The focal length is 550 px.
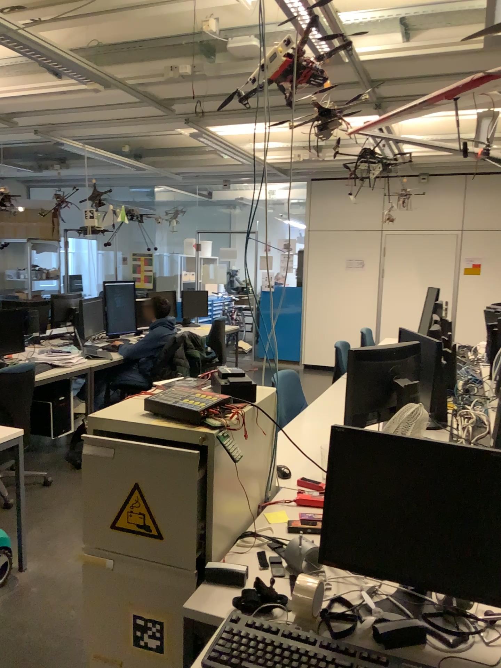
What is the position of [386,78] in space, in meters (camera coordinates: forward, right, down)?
(3.65, 0.90, -1.64)

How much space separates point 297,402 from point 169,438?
1.81m

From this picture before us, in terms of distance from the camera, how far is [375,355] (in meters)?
2.41

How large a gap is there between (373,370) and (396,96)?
7.29ft

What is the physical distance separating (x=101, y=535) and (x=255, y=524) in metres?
0.49

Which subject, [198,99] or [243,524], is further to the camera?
[198,99]

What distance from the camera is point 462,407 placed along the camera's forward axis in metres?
3.75

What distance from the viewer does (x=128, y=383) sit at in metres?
4.50

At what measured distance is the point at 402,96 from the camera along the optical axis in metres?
3.69

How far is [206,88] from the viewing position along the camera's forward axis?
402 cm

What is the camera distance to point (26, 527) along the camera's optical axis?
3189mm

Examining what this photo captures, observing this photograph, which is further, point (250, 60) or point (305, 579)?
point (250, 60)

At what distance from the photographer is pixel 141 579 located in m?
1.57

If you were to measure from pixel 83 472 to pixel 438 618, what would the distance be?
1016 mm

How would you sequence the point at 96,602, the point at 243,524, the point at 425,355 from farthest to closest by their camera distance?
the point at 425,355
the point at 243,524
the point at 96,602

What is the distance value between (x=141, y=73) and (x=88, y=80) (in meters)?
0.42

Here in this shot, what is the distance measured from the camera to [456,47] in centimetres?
336

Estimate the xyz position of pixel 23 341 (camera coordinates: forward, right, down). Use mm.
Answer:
(4605, -1878, 126)

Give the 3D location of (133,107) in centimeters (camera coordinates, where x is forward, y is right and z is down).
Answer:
(452, -95, -179)

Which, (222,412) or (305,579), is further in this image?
(222,412)

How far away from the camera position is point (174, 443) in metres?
1.52

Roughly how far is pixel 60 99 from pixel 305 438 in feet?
11.5

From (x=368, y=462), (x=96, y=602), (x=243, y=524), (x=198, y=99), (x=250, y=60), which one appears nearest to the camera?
(x=368, y=462)
